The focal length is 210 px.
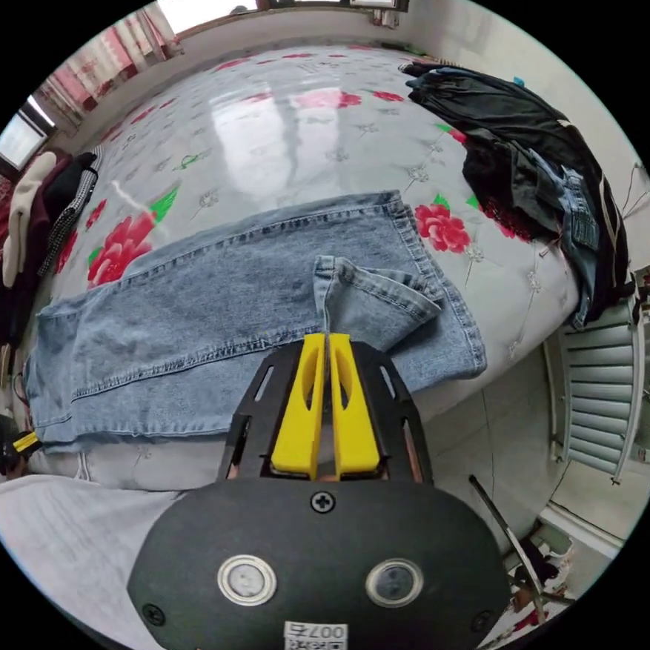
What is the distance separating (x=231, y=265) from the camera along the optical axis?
18.4cm

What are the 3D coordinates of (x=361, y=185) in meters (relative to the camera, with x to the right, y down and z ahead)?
(0.043, -0.163, 0.213)

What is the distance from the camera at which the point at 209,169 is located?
0.737 ft

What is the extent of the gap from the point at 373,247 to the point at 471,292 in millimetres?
112

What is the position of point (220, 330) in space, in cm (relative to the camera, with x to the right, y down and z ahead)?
(-9.6, 0.4, 17.6)

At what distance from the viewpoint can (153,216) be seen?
0.212 metres

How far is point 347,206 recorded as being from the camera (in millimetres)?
192

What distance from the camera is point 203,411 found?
0.509 ft

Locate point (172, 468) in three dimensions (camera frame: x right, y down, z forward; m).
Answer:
(-0.166, 0.152, 0.152)

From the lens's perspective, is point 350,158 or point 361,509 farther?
point 350,158

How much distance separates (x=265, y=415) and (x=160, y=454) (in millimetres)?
208

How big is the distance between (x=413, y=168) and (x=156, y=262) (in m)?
0.341

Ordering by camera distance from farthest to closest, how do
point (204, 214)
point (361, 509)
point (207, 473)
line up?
1. point (204, 214)
2. point (207, 473)
3. point (361, 509)

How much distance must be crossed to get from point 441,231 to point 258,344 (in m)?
0.227

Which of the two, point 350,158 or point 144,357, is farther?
point 350,158

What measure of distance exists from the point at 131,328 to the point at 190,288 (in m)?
0.094

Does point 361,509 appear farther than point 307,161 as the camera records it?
No

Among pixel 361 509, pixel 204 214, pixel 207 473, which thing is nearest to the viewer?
pixel 361 509

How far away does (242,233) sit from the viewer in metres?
0.187

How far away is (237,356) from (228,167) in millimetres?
257

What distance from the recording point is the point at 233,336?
17.5 cm

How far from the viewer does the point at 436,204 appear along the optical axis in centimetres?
21.0

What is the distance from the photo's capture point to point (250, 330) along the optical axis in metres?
0.176
